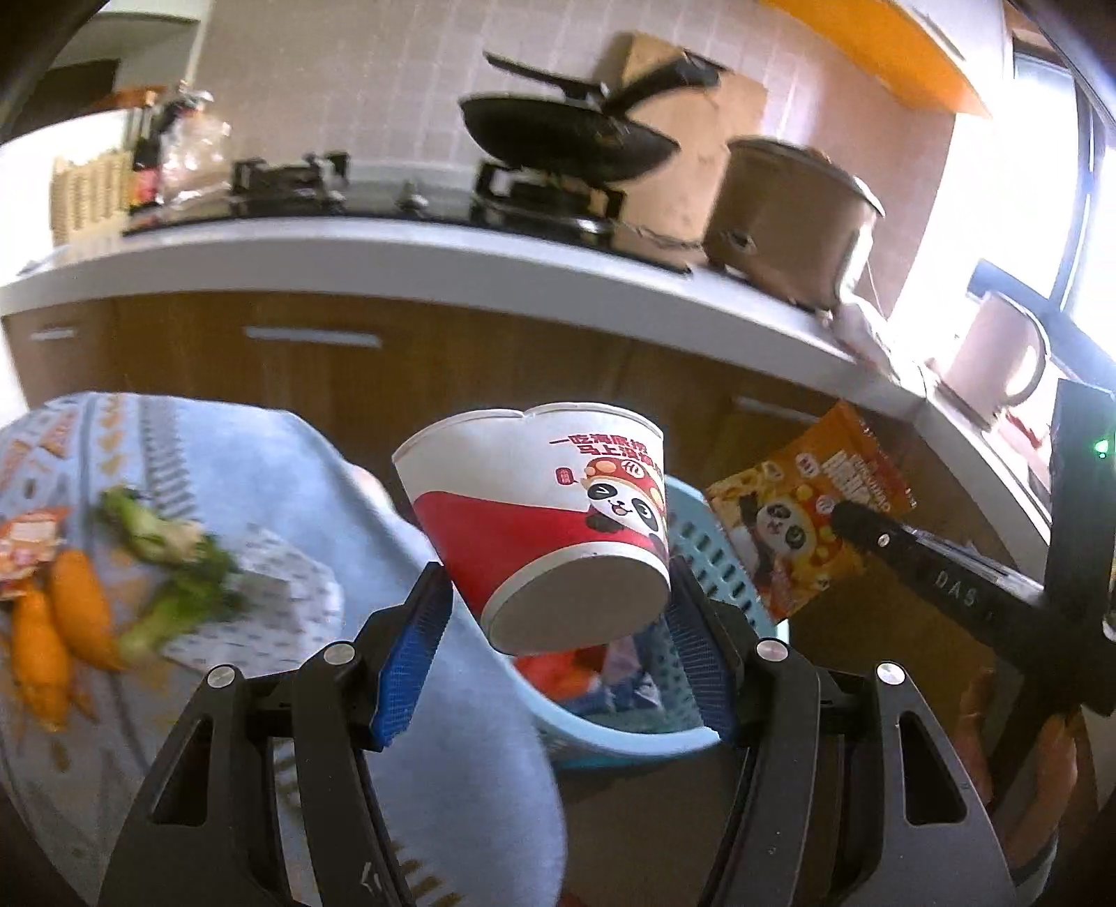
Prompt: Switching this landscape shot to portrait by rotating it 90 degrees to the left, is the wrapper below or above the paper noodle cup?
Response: above

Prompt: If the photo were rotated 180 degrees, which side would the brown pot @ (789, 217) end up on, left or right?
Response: left

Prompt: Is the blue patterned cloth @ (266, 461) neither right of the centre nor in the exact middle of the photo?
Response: yes

